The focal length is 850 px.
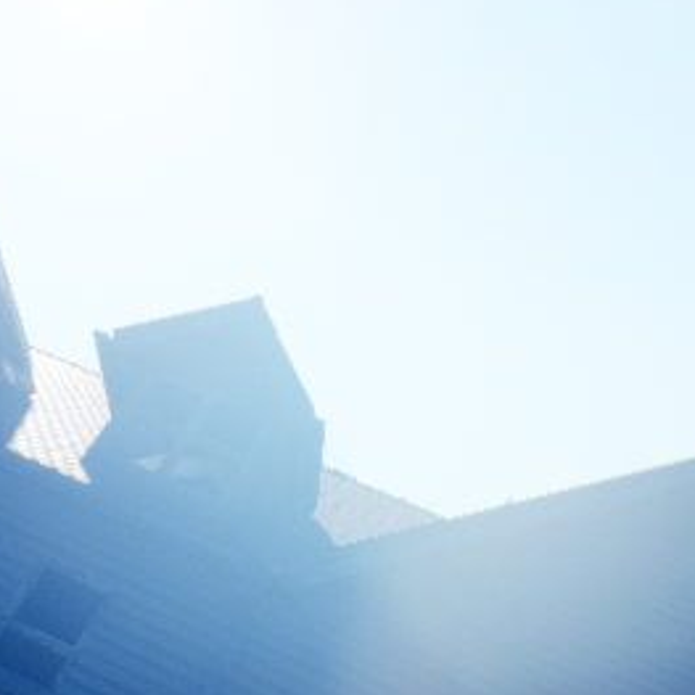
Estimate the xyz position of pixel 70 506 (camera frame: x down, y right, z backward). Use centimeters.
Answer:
(190, -342, -1075)

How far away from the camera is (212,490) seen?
17741 mm

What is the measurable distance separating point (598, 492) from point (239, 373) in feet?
17.1

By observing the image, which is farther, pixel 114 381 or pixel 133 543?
pixel 114 381

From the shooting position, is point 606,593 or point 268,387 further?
point 268,387

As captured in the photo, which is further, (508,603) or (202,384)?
(202,384)

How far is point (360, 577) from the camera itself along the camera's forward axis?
34.4 feet

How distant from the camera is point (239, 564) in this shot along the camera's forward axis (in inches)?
396

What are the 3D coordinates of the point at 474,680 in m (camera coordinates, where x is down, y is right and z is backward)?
(3.66, 1.42, -9.86)

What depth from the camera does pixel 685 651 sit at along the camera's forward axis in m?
10.2

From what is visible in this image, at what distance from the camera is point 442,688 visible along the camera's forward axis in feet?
32.1

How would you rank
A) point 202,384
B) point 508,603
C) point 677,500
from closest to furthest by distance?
point 508,603
point 677,500
point 202,384

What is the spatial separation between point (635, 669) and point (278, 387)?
18.1 ft

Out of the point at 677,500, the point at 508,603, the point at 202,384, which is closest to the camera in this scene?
the point at 508,603

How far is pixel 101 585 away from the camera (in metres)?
10.2

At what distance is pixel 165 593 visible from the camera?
33.4ft

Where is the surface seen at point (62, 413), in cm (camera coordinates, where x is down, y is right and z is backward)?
(98, -452, -1364)

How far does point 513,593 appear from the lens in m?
10.5

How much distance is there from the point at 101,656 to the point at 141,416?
328cm

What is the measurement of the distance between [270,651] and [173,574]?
1469mm

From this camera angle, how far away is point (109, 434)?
1164cm

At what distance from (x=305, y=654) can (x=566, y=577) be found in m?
3.32

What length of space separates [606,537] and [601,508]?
47cm
